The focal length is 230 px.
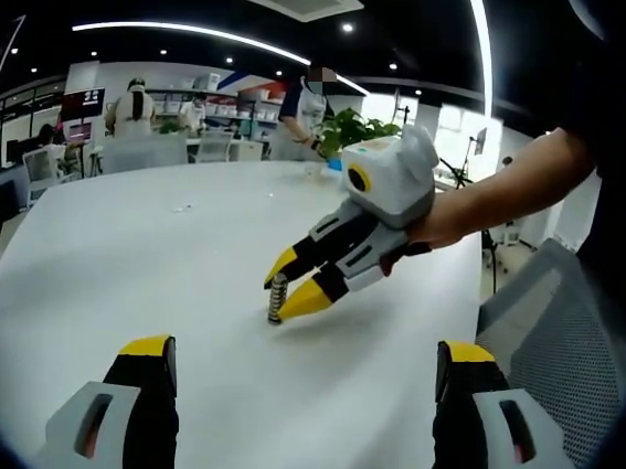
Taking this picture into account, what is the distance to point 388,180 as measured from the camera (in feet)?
0.562

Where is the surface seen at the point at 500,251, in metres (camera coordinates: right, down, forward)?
(3.379, 0.305, 3.197)

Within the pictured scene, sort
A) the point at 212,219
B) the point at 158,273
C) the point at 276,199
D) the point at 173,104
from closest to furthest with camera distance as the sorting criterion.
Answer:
the point at 158,273, the point at 212,219, the point at 276,199, the point at 173,104

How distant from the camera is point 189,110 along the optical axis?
2.721m

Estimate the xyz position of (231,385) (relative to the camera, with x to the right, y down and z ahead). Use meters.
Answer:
(-0.066, 0.122, 0.151)

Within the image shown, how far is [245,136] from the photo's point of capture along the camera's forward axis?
3.749 metres

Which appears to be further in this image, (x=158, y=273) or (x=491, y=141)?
(x=491, y=141)

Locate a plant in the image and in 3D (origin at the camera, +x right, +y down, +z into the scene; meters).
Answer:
[356, 130], at (0.166, -0.400, 0.827)

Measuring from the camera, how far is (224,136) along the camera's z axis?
8.500ft

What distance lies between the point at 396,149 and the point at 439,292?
0.259m

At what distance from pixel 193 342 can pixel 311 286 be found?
4.91 inches

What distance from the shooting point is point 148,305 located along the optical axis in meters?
0.203

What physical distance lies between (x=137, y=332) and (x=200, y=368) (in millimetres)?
79

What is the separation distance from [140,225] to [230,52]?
16.810 ft

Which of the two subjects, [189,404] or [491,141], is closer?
[189,404]

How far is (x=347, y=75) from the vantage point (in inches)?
184.43

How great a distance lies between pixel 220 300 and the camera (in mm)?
242

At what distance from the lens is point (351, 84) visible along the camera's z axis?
4825 millimetres
